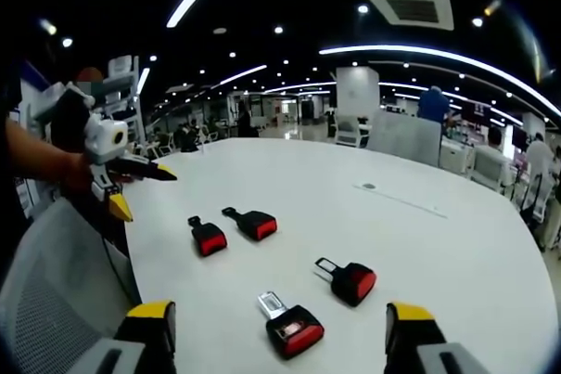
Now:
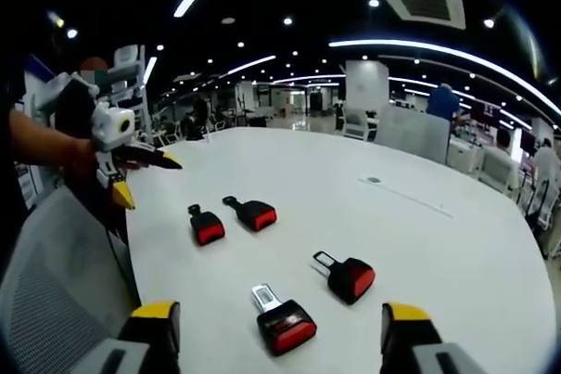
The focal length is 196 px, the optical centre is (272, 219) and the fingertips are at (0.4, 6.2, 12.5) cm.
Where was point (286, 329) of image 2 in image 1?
[295, 333]
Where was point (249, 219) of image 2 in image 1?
[250, 229]
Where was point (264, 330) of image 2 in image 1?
[274, 336]
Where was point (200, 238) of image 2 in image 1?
[203, 248]
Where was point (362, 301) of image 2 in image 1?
[365, 303]
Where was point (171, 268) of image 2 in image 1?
[174, 279]
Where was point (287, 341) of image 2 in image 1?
[297, 344]
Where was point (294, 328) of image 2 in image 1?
[303, 331]
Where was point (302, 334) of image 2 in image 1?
[311, 337]
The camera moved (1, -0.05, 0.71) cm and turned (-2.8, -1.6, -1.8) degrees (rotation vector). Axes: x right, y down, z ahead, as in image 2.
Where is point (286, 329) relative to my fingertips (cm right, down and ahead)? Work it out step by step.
Match in image 1: (295, 333)
Lens distortion: too large to triangulate
Depth ~ 16.6 cm
Right of the camera ~ 1.3 cm
Down from the camera ~ 10.6 cm
Offset = (right, down, depth) - fingertips = (1.3, 10.6, 16.6) - (0.4, 6.2, 12.5) = (0.9, 4.4, 4.1) cm
Between the fingers? no
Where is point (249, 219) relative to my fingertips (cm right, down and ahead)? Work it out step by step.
Match in image 1: (250, 229)
Lens distortion: small
Corrected for the turn = (250, 229) rotated by (2.8, 1.6, 1.8) degrees = (255, 219)
Shift in x = 255 - 249 = 6 px, too small to triangulate
Depth ~ 33.6 cm
Right of the camera = (x - centre x) * depth / focal length = (249 - 272) * 33.6 / 196 = -3.9 cm
Down from the camera = (y - centre y) * depth / focal length = (219 - 219) * 33.6 / 196 = 0.0 cm
Offset = (right, down, depth) - fingertips = (-3.9, 0.0, 33.6) - (0.4, 6.2, 12.5) = (-4.3, -6.2, 21.1) cm
Between the fingers? no
